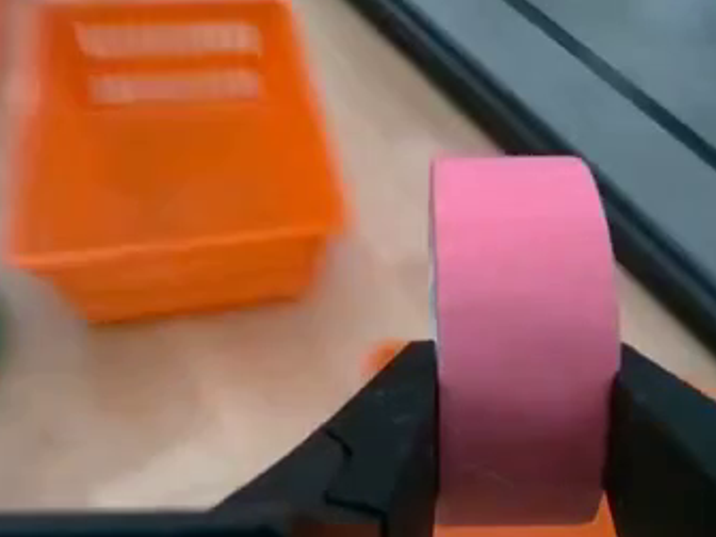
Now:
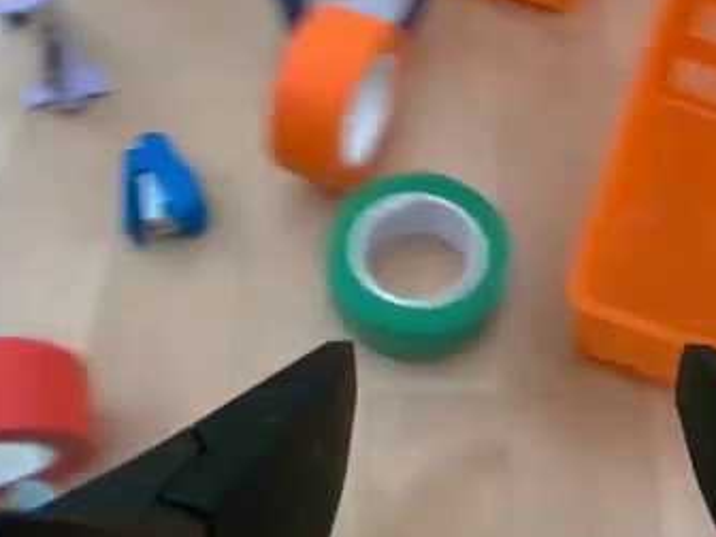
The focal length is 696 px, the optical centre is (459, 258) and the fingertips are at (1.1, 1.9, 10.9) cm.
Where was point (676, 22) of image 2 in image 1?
[60, 51]
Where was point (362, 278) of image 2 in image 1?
out of view
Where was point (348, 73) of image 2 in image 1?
out of view
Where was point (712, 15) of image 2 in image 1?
[94, 35]
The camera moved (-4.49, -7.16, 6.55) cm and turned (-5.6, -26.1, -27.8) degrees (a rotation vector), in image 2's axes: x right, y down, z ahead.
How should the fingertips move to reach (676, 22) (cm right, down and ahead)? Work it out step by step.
In image 1: (60, 51)
Lens distortion: small
Corrected for the turn = (60, 51) rotated by (5.6, 26.1, 27.8) degrees = (538, -79)
Shift in x = 538 - 676 = -138 px
Pixels from centre = 538 - 459 = 79 px
Depth = (focal length × move right - pixels from centre × move ahead) / shift = (696 × (-4.49) - 79 × 6.55) / (-138) = (-3125.04 - 517.45) / (-138) = -3642.49 / (-138) = 26.4 cm
Right of the camera = (x - centre x) × depth / focal length = (676 - 459) × 26.4 / 696 = 8.2 cm
Down from the camera = (y - centre y) × depth / focal length = (22 - 258) × 26.4 / 696 = -9.0 cm
Offset = (right, down, depth) - fingertips = (8.2, -9.0, 26.4) - (1.1, 1.9, 10.9) = (7.1, -10.9, 15.5) cm
Is that point where the fingertips would close? no
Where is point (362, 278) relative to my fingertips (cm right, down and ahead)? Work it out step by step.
In image 1: out of view, so can't triangulate
Depth ≈ 22.2 cm
Right of the camera = (x - centre x) × depth / focal length = (362 - 459) × 22.2 / 696 = -3.1 cm
Down from the camera = (y - centre y) × depth / focal length = (278 - 258) × 22.2 / 696 = 0.6 cm
Offset = (right, down, depth) - fingertips = (-3.1, 0.6, 22.2) - (1.1, 1.9, 10.9) = (-4.2, -1.3, 11.3) cm
Is that point where the fingertips would close? no
